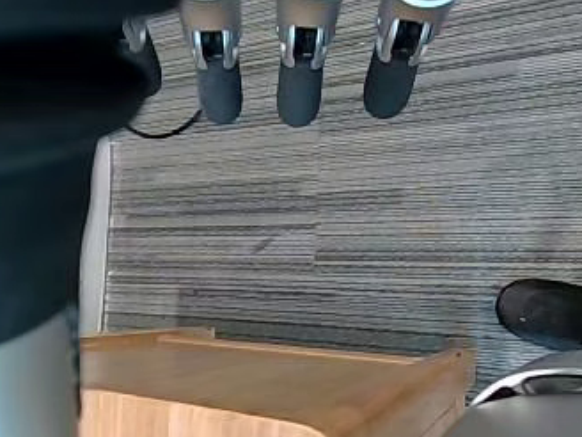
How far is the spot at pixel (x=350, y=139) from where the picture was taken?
77.0 cm

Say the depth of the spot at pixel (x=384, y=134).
75.0 cm

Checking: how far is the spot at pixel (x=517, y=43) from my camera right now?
69.0 cm

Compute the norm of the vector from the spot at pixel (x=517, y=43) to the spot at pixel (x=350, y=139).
23.6 cm

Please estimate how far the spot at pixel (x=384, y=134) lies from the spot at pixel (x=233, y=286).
31.7 cm

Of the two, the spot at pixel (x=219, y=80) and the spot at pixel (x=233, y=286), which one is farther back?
The spot at pixel (x=233, y=286)

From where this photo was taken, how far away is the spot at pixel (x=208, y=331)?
82.8 cm

